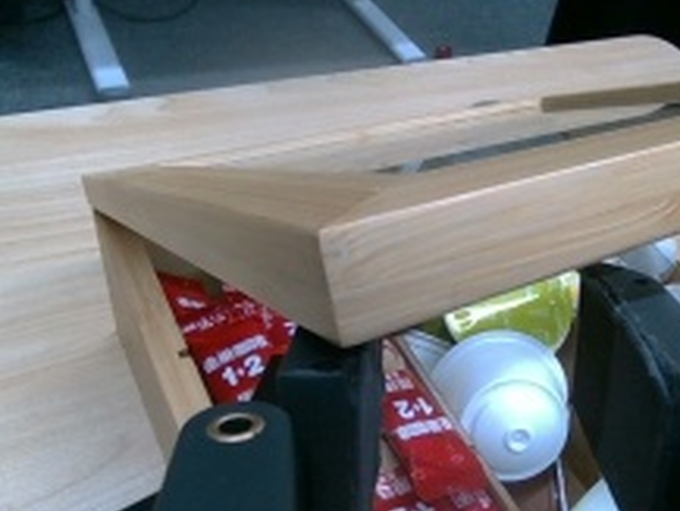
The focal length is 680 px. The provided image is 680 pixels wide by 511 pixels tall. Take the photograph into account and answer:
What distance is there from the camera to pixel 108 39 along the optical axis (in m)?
1.664

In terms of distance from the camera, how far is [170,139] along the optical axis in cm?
41.8

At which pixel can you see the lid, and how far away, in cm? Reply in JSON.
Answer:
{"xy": [625, 192], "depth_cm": 8.6}

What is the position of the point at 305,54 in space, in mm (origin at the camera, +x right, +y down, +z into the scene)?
(-84, -516, 1795)

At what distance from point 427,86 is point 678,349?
44.6cm

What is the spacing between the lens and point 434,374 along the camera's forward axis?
241mm

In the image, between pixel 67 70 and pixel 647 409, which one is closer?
pixel 647 409

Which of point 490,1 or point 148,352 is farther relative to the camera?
point 490,1

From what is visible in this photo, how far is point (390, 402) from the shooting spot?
206mm

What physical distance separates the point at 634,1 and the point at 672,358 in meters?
1.276

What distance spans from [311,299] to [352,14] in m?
2.033

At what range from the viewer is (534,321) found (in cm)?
24.7

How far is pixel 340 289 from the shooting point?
7.2 cm

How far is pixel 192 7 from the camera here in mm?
1889

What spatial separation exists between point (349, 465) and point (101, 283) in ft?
0.936

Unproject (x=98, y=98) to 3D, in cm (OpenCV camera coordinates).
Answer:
(-52.3, -34.2, 156.7)

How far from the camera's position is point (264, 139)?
0.429m

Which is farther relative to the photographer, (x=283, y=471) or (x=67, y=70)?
(x=67, y=70)
